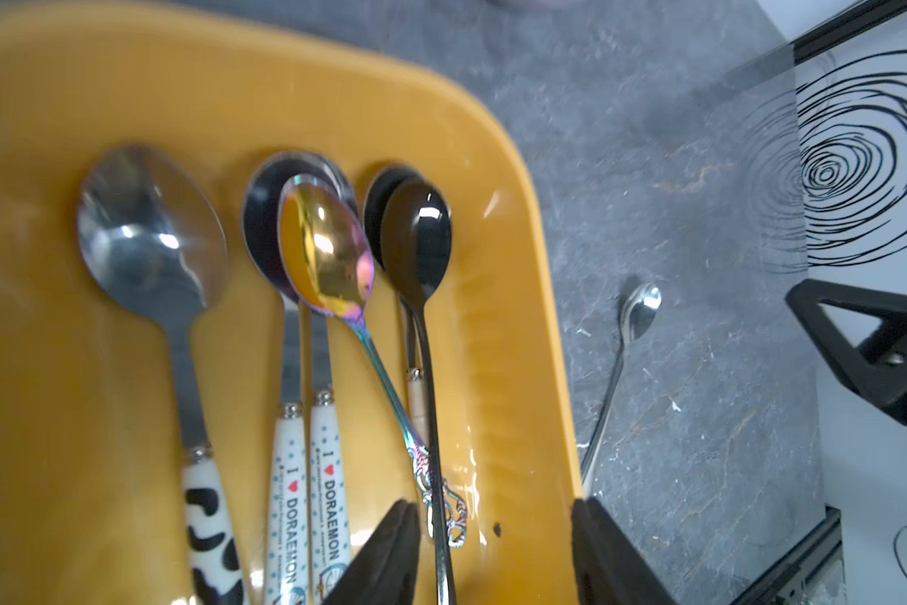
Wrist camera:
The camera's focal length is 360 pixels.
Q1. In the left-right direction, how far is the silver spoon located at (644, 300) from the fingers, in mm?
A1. Best guess: 127 mm to the right.

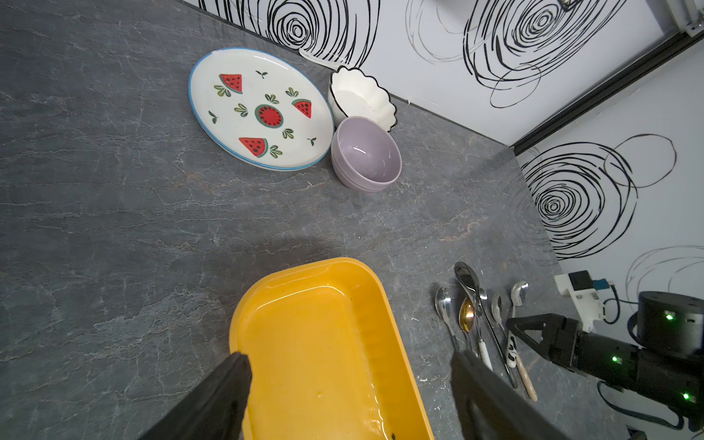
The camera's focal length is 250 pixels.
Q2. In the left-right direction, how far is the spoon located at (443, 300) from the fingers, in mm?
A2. Best guess: 154 mm to the right.

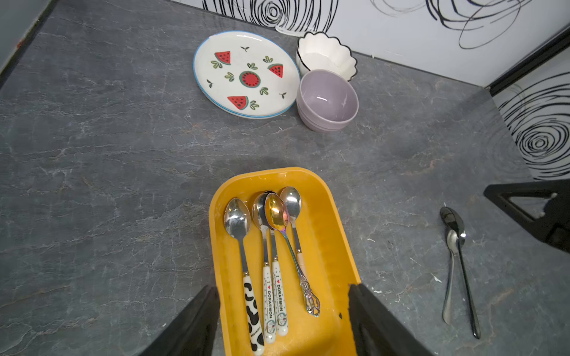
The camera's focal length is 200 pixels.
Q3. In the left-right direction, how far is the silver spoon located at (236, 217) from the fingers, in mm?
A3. Best guess: 66 mm to the left.

